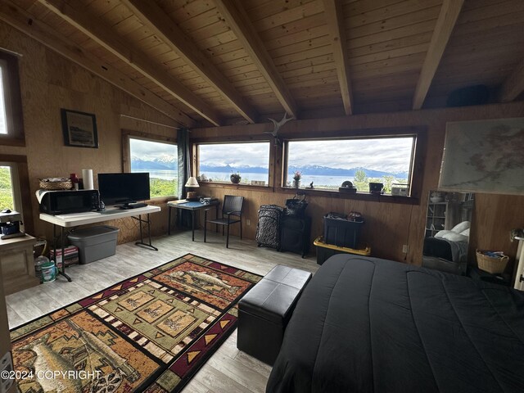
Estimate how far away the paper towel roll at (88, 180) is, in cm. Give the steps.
Opposite edges: (87, 168), (88, 189)
True span ≈ 28.7 cm
Span in the image = √((88 - 87)² + (189 - 168)²) = 21 px
Focal length ≈ 220 px
Distance from the camera = focal length · true span / span in the image = 220 · 28.7 / 21 = 300.7 cm
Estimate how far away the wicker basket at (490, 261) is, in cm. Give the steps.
Opposite edges: (476, 261), (508, 261)
True span ≈ 37.6 cm
Span in the image = 508 - 476 = 32 px
Distance from the camera = focal length · true span / span in the image = 220 · 37.6 / 32 = 258.5 cm
